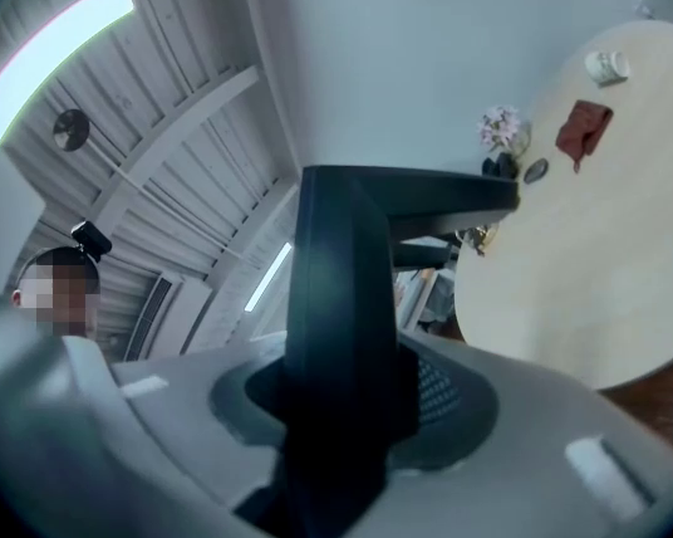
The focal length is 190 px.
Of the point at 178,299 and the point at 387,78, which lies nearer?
the point at 387,78

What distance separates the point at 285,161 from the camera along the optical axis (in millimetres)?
2161

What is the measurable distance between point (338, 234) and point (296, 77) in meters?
1.788

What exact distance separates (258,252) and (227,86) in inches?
96.96

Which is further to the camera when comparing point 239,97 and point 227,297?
point 227,297

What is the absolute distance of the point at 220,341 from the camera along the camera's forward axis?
329.8 cm

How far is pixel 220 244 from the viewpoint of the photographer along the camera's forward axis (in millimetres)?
2107

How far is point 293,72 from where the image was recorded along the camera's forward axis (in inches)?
39.66

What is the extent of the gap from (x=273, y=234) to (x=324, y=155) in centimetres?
182.2

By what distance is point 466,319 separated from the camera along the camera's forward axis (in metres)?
0.472

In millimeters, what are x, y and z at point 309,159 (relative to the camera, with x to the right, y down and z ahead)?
(-345, -1316, 2055)

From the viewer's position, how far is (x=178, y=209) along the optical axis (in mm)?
1463

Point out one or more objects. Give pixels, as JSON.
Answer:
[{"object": "table", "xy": [627, 252]}]

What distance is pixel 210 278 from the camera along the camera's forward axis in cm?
226.3

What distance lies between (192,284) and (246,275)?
53.61 inches

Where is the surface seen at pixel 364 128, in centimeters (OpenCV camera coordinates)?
(22.1, -114.8, 129.8)

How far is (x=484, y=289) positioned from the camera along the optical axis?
44.3cm

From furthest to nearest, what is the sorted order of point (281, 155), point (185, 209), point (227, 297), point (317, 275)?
point (227, 297) > point (281, 155) > point (185, 209) > point (317, 275)
